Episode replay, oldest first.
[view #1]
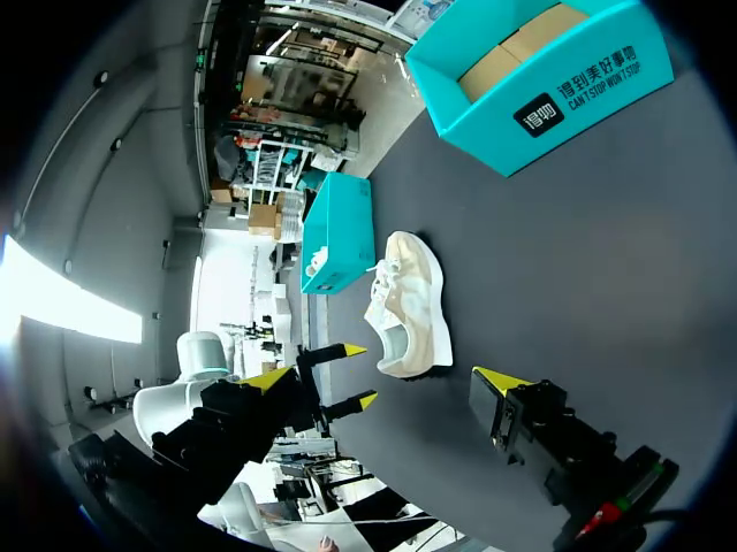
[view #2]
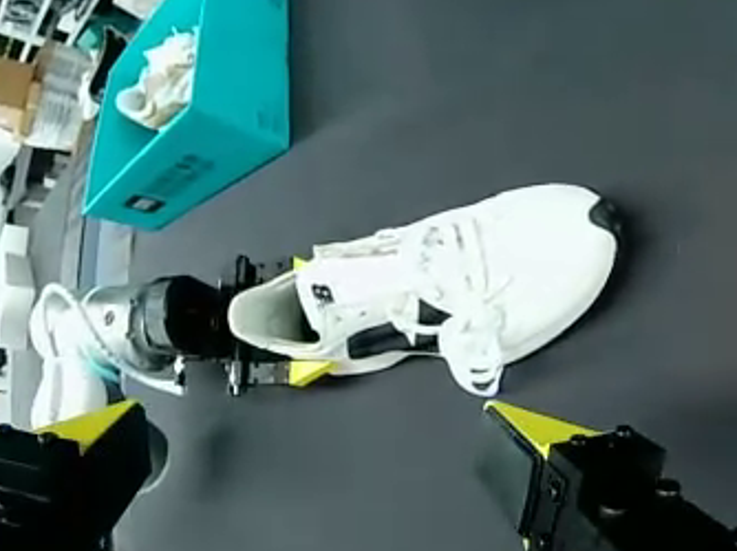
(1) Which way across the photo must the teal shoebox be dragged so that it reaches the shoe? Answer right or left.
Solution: right
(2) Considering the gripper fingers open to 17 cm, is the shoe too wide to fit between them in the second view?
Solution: No
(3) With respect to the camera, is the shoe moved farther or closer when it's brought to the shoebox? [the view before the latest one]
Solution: closer
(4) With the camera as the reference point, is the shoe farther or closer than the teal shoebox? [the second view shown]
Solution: closer
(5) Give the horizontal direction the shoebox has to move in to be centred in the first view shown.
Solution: left
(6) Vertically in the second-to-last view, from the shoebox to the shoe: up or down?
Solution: down
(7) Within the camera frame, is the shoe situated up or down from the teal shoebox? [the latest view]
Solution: down
